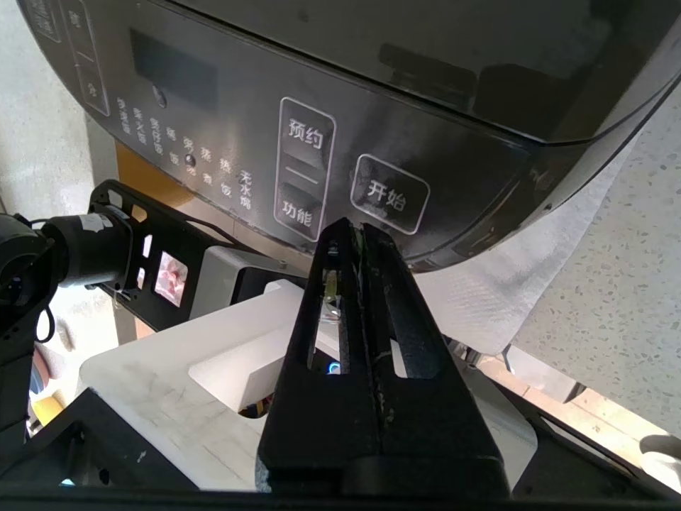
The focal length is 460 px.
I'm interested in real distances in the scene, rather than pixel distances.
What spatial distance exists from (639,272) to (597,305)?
0.04 meters

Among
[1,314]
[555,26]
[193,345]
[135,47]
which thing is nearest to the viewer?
[555,26]

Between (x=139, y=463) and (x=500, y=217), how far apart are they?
0.21 metres

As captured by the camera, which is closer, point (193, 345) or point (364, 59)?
point (364, 59)

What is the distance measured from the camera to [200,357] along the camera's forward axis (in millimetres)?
312

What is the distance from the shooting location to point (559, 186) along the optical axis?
0.11 meters

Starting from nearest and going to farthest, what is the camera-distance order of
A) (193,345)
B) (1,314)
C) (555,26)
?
(555,26)
(193,345)
(1,314)

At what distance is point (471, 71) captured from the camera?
0.329 ft

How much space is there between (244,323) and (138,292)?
0.970 ft

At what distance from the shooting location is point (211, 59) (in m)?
0.14

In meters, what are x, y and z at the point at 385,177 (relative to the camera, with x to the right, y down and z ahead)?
(0.012, -0.021, 0.127)

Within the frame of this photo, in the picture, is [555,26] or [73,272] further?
[73,272]

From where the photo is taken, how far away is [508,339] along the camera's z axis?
362 mm

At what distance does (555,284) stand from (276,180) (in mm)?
251

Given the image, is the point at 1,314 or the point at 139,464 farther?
the point at 1,314

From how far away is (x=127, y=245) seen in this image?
568 mm

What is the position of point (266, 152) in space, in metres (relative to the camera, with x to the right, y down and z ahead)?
(-0.025, -0.034, 0.149)

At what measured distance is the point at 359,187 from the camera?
13.4 cm

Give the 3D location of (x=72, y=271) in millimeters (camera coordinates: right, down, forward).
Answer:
(-312, 18, 512)

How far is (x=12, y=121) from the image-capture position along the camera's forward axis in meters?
0.72

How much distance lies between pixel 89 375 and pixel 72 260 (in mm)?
301

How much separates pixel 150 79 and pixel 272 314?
0.872 ft

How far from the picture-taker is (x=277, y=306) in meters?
0.42
